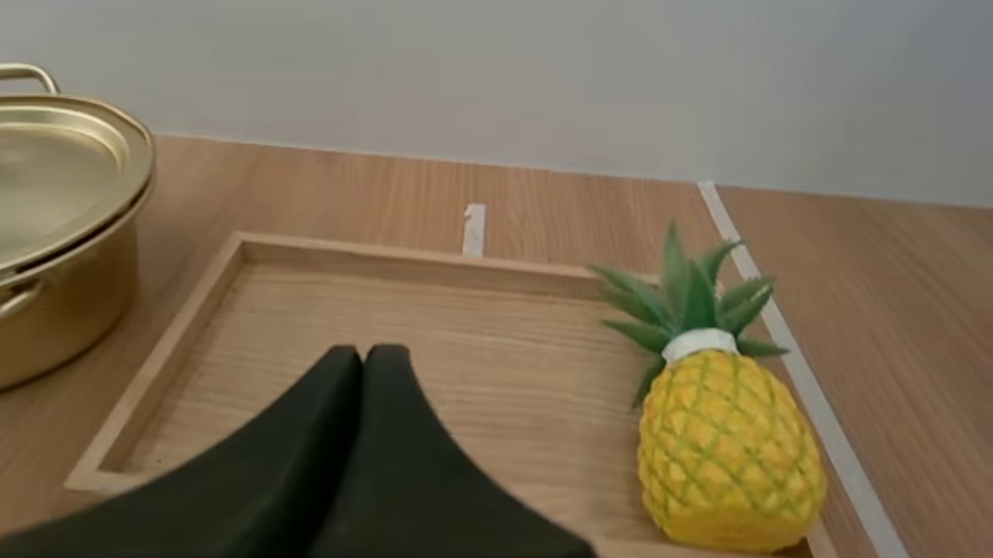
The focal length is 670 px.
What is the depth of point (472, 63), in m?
0.457
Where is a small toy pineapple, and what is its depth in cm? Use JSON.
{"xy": [733, 479], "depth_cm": 20.5}
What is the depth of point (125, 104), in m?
0.500
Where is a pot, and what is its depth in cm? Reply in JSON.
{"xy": [16, 194], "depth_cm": 28.9}
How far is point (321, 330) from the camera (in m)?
0.322
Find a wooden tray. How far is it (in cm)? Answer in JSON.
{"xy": [517, 363], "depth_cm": 31.1}
